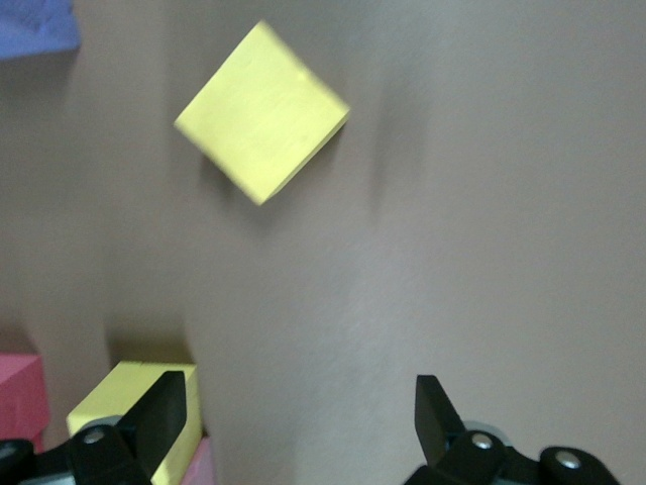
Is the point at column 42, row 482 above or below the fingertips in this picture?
below
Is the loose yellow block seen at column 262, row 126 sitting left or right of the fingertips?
left
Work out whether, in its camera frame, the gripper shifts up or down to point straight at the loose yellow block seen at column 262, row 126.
up
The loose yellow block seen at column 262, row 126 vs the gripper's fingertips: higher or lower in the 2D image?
higher
